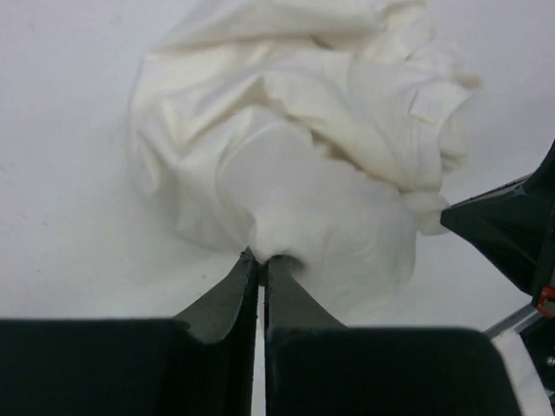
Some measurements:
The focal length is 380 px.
<question>Which is farther out, the spot at pixel (x=142, y=300) or the spot at pixel (x=488, y=14)?</question>
<answer>The spot at pixel (x=488, y=14)</answer>
<question>Which is farther out, the spot at pixel (x=545, y=398) or the spot at pixel (x=59, y=80)?</question>
<answer>The spot at pixel (x=545, y=398)</answer>
<question>Which is farther out, the spot at pixel (x=90, y=380) or the spot at pixel (x=137, y=116)?</question>
<answer>The spot at pixel (x=137, y=116)</answer>
<question>Judging from the image, how far is the spot at pixel (x=90, y=380) from the spot at pixel (x=99, y=356)? (in mm) No need to be exact. Don't use digits.</question>
<answer>Two millimetres</answer>
<question>What's the camera depth reading for the spot at pixel (x=99, y=356)? (in mm) No need to be exact. Don't use digits.</question>
<answer>Thirty-three millimetres</answer>
<question>What's the spatial distance between the spot at pixel (x=142, y=300) and the spot at pixel (x=545, y=398)? (in mm) No need to be exact. Don't use digits.</question>
<answer>Four hundred thirty-five millimetres</answer>
